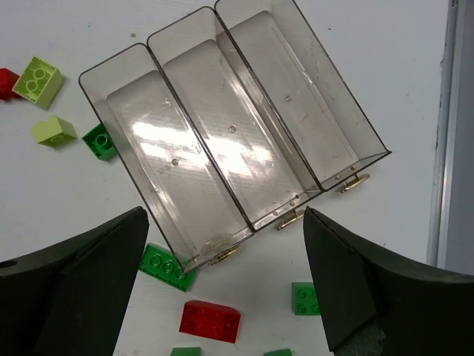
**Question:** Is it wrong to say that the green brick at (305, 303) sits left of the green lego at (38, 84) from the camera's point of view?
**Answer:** Yes

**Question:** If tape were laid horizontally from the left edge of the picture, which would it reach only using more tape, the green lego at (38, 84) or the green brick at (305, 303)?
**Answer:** The green brick

